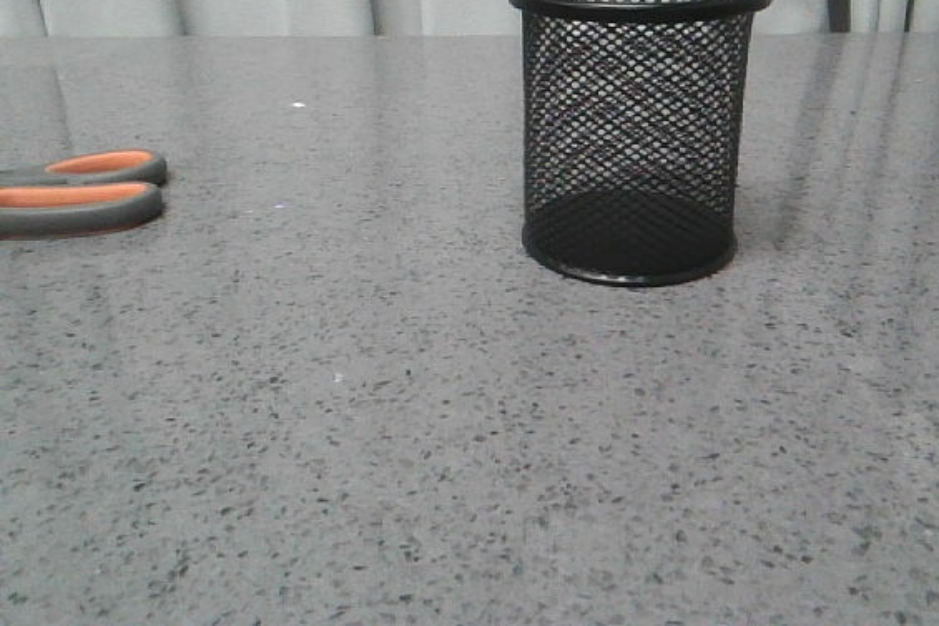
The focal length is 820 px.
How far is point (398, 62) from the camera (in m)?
0.728
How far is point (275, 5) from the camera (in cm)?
70.3
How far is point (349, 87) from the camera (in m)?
0.685
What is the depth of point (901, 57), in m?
0.708
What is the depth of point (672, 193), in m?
0.268
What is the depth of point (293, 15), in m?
0.669
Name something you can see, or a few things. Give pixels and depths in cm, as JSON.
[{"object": "grey and orange scissors", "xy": [110, 190], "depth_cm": 34.5}, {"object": "black mesh pen bucket", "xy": [634, 123], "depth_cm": 25.9}]
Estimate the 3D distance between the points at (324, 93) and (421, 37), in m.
0.097
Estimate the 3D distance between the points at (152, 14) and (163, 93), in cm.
6.7
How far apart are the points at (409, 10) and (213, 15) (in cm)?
16.9
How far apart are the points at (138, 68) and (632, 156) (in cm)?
56.5
